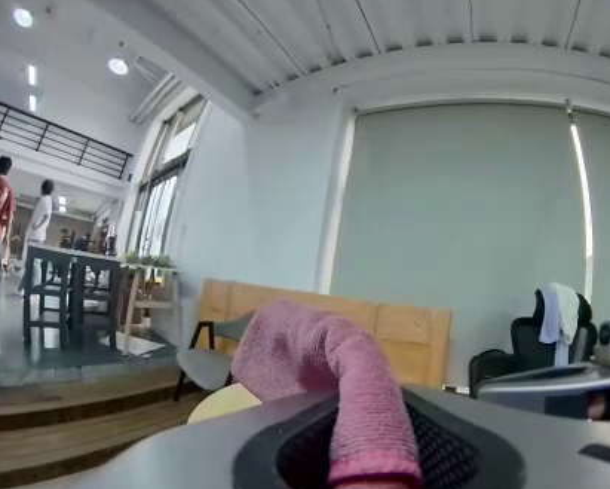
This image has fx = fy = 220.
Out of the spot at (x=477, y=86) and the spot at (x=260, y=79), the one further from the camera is the spot at (x=260, y=79).
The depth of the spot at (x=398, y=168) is 1.46 meters.
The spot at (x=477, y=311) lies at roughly 0.99 meters from the camera.
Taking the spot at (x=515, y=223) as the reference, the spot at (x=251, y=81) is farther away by 1.17 meters.
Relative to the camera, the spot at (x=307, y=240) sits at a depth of 1.58 meters.
